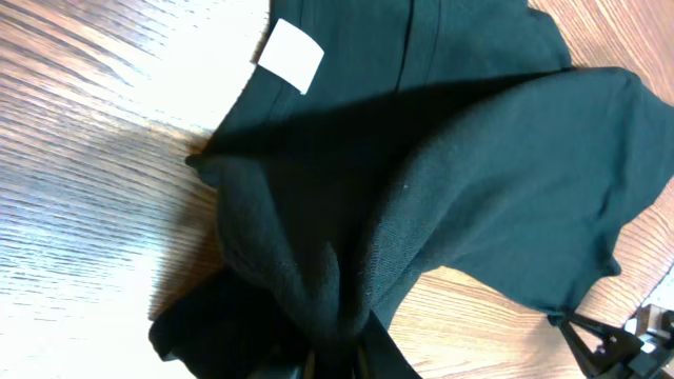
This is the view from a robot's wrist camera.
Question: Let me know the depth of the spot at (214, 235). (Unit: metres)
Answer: 0.203 metres or so.

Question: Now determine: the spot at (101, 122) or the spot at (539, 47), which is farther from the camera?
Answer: The spot at (539, 47) is the farther one.

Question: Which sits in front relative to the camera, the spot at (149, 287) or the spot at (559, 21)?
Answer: It's the spot at (149, 287).

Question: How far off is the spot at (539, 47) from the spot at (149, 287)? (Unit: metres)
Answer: Roughly 0.336 metres in a straight line.

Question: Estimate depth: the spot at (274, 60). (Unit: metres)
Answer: 0.185 metres.

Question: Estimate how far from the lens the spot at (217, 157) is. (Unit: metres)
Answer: Its depth is about 0.184 metres.

